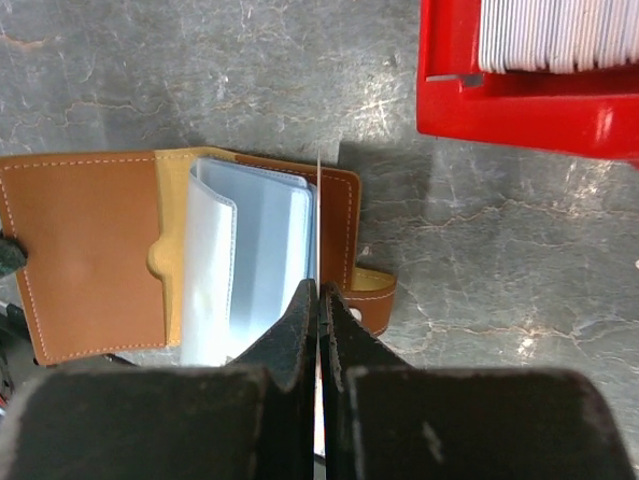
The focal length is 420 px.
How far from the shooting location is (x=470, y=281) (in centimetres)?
16.4

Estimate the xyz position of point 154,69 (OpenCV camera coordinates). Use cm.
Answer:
(-7.6, -7.9, 19.5)

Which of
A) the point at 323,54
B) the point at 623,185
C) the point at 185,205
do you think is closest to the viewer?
the point at 623,185

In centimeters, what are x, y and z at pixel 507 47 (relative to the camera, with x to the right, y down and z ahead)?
(4.0, -4.1, 9.0)

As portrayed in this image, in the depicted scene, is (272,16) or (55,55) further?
(55,55)

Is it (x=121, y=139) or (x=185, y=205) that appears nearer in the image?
(x=185, y=205)

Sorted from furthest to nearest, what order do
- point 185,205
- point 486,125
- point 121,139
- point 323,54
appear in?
1. point 121,139
2. point 185,205
3. point 323,54
4. point 486,125

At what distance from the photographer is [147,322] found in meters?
0.21

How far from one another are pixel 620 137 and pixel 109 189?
6.81 inches

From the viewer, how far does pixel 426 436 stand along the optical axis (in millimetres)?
31

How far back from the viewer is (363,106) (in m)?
0.16

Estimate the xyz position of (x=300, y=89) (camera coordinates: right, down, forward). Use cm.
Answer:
(-0.8, -6.0, 16.9)

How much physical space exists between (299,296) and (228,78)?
0.11 meters

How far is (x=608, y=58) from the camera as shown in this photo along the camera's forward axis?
0.271 ft

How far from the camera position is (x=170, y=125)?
0.20 metres

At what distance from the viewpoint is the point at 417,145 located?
0.514 ft

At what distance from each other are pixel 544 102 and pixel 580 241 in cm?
8.6

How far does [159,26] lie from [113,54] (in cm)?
3.2

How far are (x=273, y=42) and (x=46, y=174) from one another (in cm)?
10.2

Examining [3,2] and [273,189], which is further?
[3,2]

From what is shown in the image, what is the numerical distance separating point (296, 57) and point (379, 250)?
0.275ft

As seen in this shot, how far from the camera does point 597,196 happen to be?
13.8 centimetres

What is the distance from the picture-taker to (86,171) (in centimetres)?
16.8
